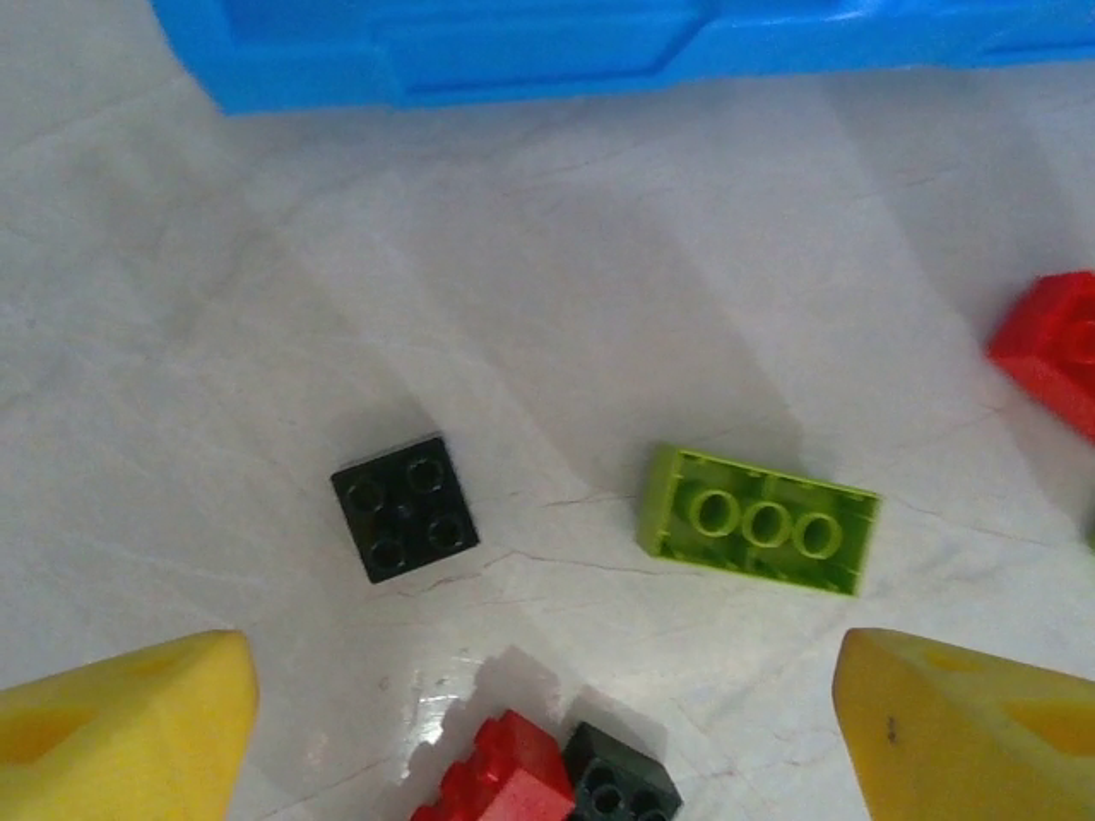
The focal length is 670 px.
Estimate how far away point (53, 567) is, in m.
0.183
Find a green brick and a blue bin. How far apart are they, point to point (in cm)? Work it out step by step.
Green brick: pixel (724, 513), depth ~ 18.9 cm
Blue bin: pixel (264, 55), depth ~ 13.4 cm
Gap in the image plane ~ 14.7 cm
Depth gap = 18.9 - 13.4 = 5.5 cm
Straight-line distance = sqrt(gap in the image plane**2 + depth gap**2) = sqrt(14.7**2 + 5.5**2) = 15.7 cm
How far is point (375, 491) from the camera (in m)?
0.176
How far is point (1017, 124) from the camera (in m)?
0.217
